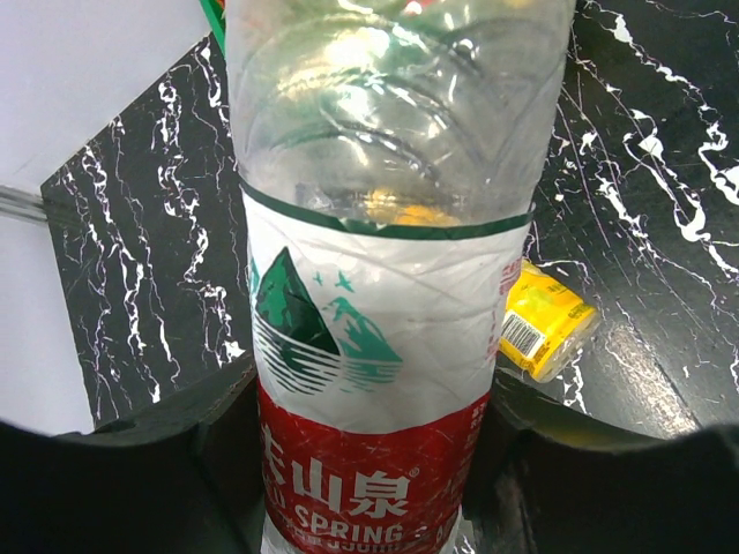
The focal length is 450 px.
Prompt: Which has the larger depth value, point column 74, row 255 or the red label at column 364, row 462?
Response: point column 74, row 255

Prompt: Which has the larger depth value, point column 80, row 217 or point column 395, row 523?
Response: point column 80, row 217

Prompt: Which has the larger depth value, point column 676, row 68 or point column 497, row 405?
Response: point column 676, row 68

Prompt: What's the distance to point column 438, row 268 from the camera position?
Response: approx. 6.8 cm

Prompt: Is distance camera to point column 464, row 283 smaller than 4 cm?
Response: no

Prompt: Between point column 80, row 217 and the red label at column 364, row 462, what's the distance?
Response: approx. 70.9 cm

